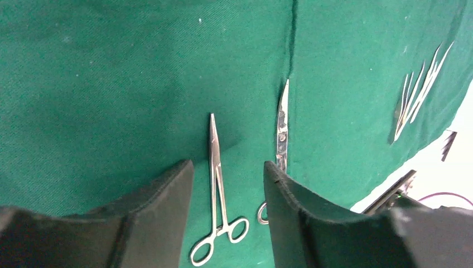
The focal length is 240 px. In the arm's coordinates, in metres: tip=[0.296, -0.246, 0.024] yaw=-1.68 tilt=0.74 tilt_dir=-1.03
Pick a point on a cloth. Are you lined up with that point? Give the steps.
Cloth: at (122, 68)
Spot straight below the gripper: (216, 156)
Gap right in the image: about -0.048 m
Gap up in the image: about 0.061 m
Image right, in the arm's axes = (cos(yaw), sin(yaw)) = (cos(-1.68), sin(-1.68)) = (-0.109, -0.994)
Image up, in the arm's axes = (-sin(yaw), cos(yaw)) = (0.994, -0.109)
Move = gap right * image right + gap up * image up = -0.048 * (-0.109, -0.994) + 0.061 * (0.994, -0.109) = (0.066, 0.041) m
New position = tip + move = (0.296, -0.246) + (0.066, 0.041) = (0.362, -0.205) m
Distance to move = sqrt(0.066^2 + 0.041^2) = 0.078 m
Lined up (within 0.02 m)? 0.078 >= 0.02, so no
